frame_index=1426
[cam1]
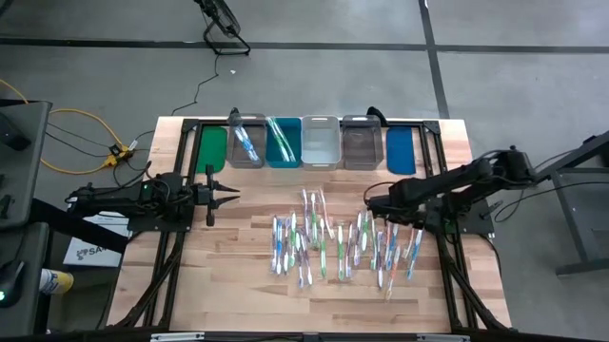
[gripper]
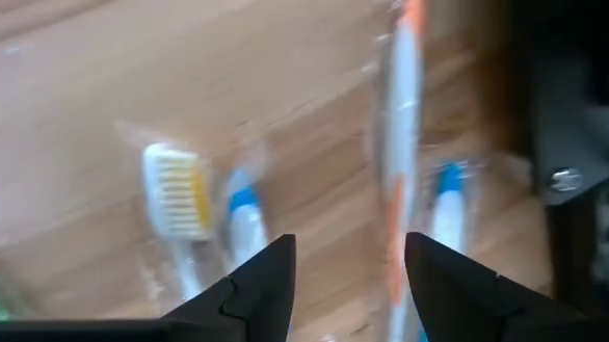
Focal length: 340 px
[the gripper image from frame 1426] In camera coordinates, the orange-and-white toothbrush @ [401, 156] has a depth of 13.1 centimeters.
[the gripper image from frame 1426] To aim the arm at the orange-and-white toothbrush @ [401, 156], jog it 2.0 centimeters to the right and 2.1 centimeters up.
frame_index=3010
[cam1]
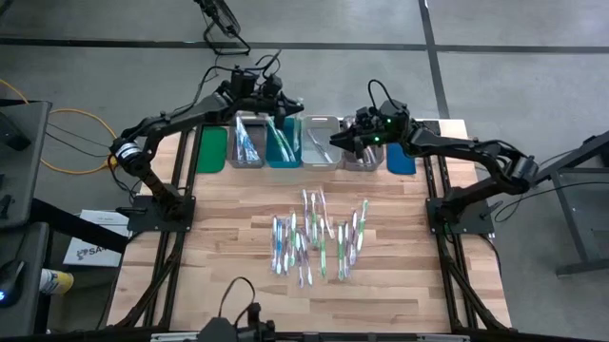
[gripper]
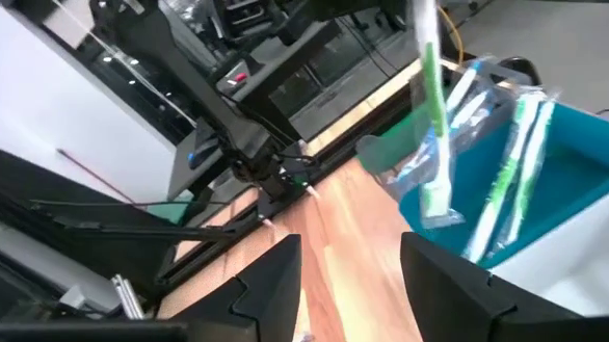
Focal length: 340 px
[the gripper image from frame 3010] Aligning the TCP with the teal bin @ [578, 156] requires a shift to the right.
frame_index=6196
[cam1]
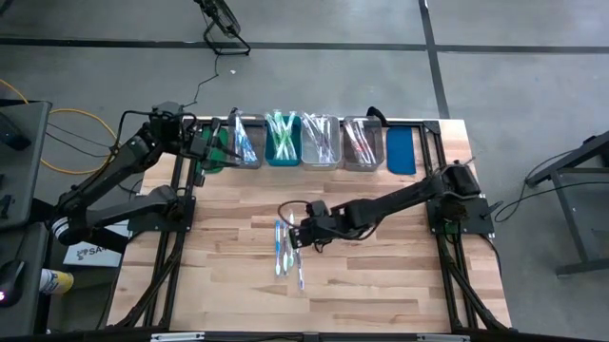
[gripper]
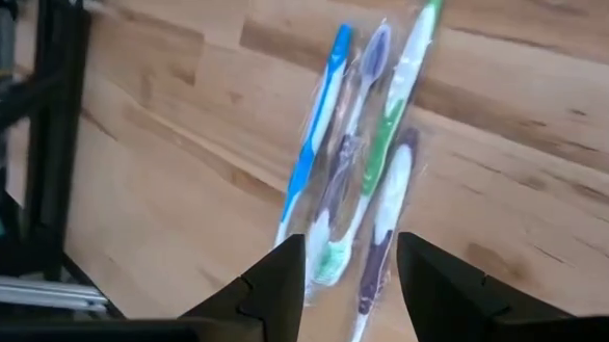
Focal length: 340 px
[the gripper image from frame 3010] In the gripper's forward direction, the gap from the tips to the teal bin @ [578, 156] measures 22.3 centimeters.
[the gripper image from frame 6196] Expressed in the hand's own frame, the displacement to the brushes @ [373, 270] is 2.0 centimeters to the right, 6.8 centimeters down and 8.6 centimeters forward.
